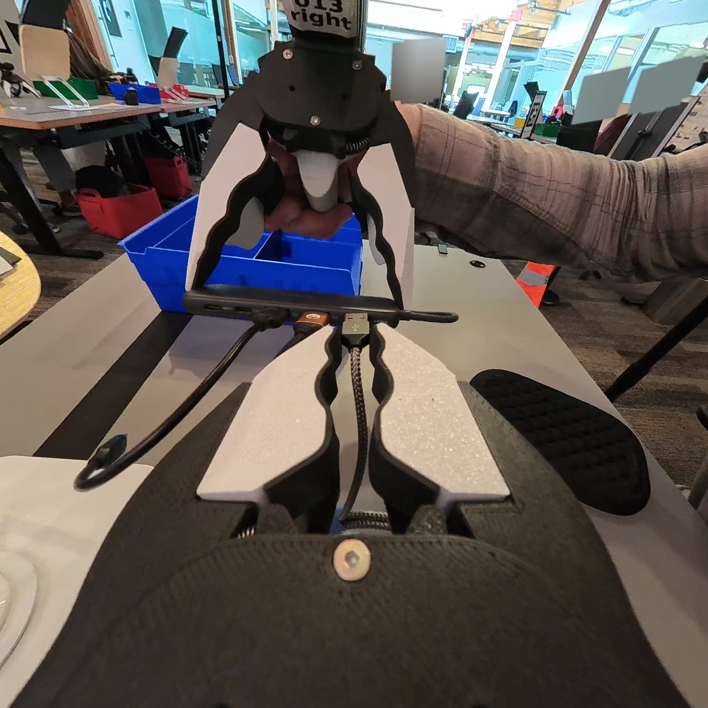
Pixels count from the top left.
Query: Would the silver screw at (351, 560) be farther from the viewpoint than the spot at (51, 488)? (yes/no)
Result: no
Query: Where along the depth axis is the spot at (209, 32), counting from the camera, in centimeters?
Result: 469 centimeters
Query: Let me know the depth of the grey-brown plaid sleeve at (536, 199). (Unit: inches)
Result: 11 inches
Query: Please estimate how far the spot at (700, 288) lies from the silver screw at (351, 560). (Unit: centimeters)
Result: 283 centimeters
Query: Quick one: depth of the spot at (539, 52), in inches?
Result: 197 inches
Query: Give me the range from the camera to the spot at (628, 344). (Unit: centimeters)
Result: 180 centimeters
